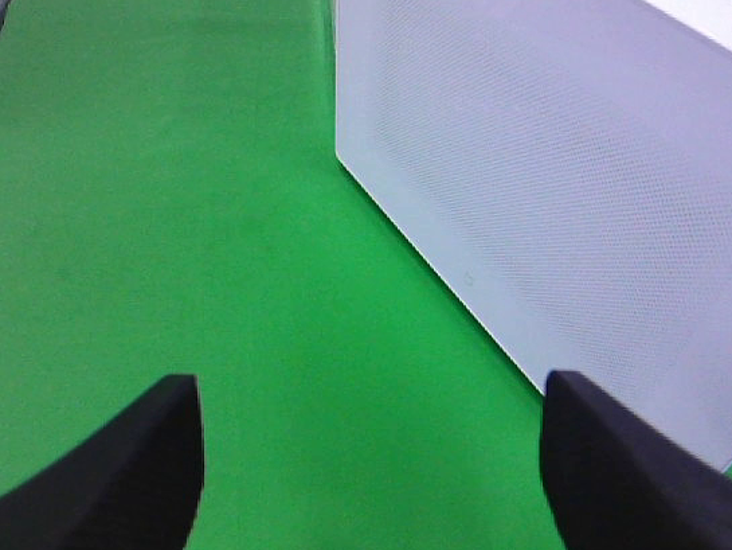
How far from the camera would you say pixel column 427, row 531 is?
354 mm
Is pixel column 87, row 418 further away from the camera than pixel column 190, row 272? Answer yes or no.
no
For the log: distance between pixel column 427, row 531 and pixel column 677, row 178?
218 mm
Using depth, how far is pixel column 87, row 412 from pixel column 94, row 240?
145 mm
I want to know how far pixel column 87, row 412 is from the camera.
404 mm
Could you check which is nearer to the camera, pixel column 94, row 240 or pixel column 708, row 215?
pixel column 708, row 215
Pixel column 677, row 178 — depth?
248 mm
